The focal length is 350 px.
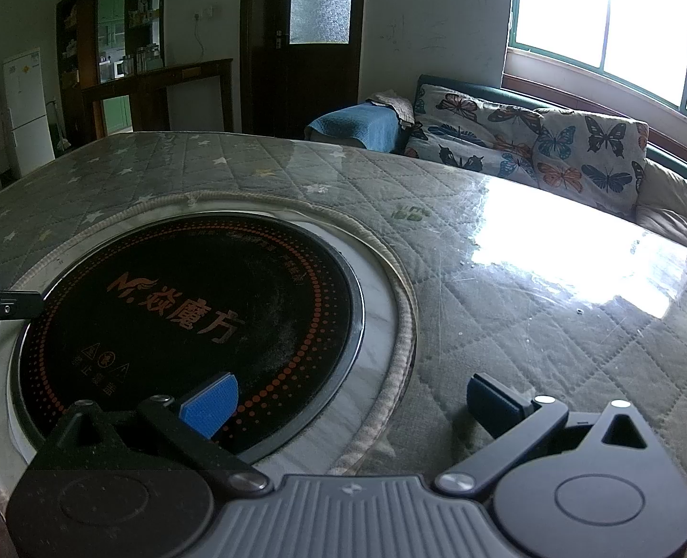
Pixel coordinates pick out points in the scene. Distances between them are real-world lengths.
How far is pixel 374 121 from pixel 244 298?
1.200m

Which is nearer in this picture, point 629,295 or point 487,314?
point 487,314

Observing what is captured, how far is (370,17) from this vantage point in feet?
5.140

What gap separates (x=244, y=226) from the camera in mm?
279

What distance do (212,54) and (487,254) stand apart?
2608mm

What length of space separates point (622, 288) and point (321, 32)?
8.352 ft

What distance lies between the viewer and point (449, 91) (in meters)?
1.487

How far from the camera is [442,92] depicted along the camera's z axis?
1492 mm

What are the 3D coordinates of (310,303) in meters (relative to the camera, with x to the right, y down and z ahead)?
(-0.019, 0.014, 0.208)

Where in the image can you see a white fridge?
(25,110)

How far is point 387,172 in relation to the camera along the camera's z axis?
0.382 m

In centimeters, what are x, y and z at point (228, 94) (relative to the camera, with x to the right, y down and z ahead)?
(-80.7, -129.5, 214.5)

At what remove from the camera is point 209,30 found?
1.931 m

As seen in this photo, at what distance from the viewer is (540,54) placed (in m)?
1.717

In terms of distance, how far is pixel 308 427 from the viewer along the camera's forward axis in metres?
0.142

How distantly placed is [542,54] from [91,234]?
2656 millimetres

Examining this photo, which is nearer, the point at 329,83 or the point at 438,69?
the point at 438,69

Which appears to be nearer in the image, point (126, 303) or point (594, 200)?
point (126, 303)
